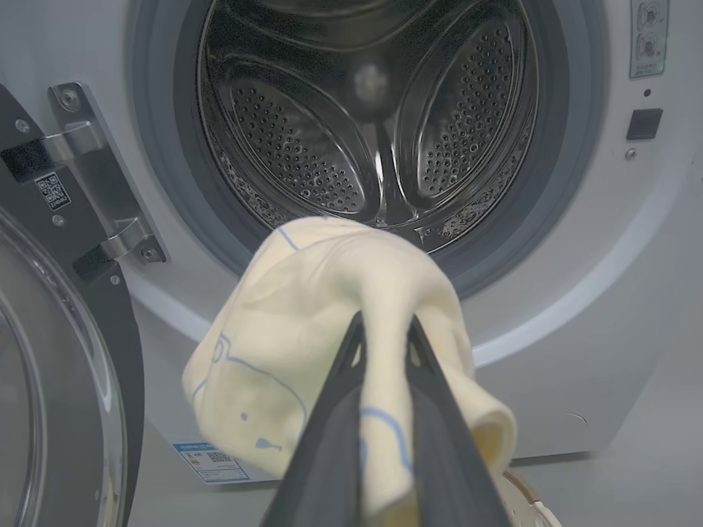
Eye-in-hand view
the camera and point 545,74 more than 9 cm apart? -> yep
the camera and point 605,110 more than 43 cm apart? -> nope
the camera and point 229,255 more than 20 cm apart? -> yep
